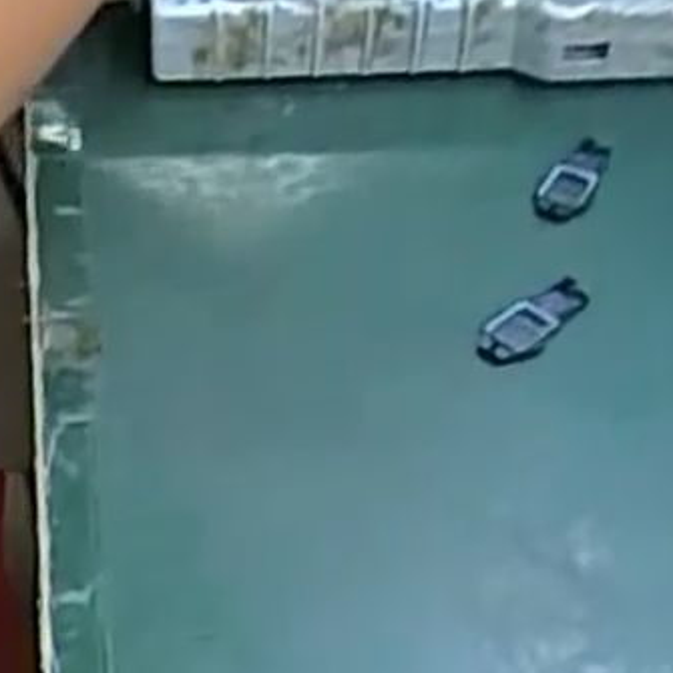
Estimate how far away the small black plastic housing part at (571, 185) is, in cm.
49.6
